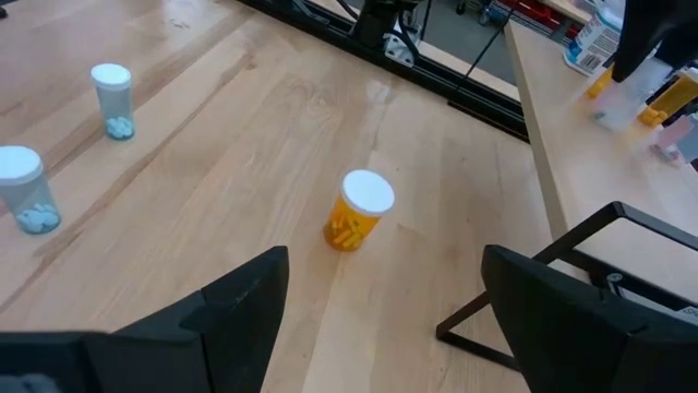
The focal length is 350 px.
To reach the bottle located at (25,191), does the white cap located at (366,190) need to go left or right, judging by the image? left
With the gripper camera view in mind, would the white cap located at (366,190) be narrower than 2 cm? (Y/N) N
